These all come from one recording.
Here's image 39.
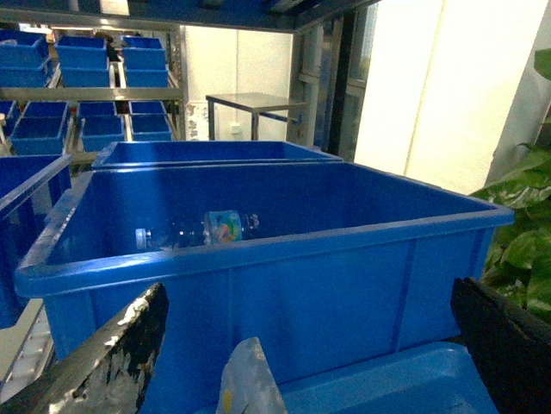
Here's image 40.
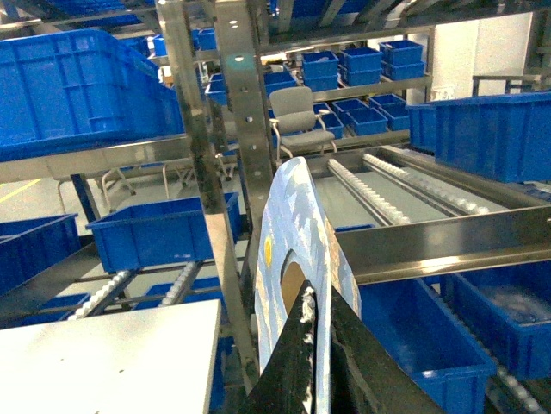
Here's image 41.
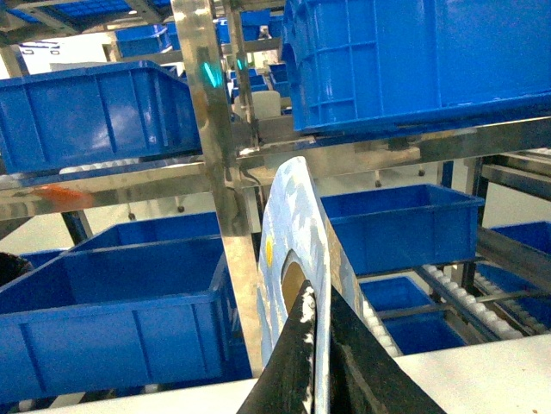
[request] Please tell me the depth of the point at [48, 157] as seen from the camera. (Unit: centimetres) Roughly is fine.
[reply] Estimated at 68cm.
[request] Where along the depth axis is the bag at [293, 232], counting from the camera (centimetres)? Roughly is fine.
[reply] Roughly 12cm.
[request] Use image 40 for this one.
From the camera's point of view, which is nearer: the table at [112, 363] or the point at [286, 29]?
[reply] The table at [112, 363].
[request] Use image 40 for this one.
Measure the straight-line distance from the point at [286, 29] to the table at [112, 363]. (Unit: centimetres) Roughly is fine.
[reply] roughly 110cm
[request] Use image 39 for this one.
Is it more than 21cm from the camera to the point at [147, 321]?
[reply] No.
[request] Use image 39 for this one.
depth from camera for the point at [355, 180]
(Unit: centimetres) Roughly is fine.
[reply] 70cm.
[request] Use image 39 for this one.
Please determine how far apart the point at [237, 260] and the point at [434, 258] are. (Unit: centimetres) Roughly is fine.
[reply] Roughly 23cm.
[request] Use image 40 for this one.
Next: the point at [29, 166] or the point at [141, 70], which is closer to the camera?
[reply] It looks like the point at [29, 166] is nearer.
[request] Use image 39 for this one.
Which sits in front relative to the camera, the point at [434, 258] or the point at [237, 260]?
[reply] The point at [237, 260], it seems.
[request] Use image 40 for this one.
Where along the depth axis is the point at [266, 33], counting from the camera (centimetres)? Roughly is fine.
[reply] The camera is 107cm from the point at [266, 33].
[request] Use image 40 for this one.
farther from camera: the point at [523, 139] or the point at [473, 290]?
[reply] The point at [473, 290], by depth.
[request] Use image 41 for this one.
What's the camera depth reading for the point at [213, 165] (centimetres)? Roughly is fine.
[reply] About 40cm from the camera.
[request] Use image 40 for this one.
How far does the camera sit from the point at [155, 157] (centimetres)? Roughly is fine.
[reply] Somewhere near 59cm.
